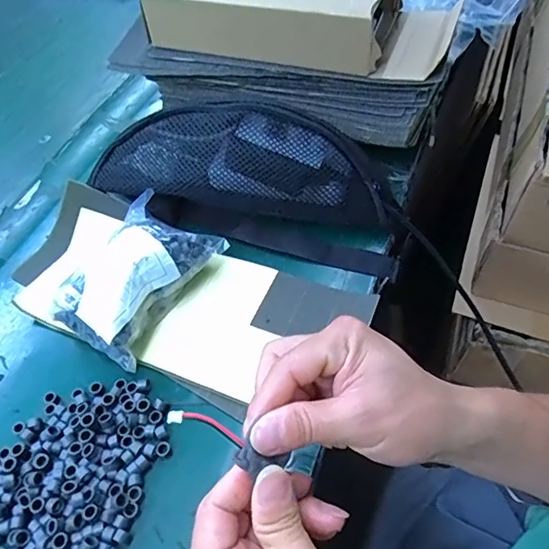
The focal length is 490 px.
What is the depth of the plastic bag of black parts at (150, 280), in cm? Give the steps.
Edges: (217, 236), (119, 366)
True span: about 14.0 cm
Span in pixels = sqrt((217 - 119)^2 + (366 - 236)^2) = 163 px
Depth = focal length * true span / span in pixels = 490 * 14.0 / 163 = 42.1 cm
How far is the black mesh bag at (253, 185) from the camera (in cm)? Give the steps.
Edges: (88, 181), (396, 261)
True span: about 29.4 cm
Span in pixels = sqrt((396 - 88)^2 + (261 - 181)^2) = 318 px
Depth = focal length * true span / span in pixels = 490 * 29.4 / 318 = 45.3 cm
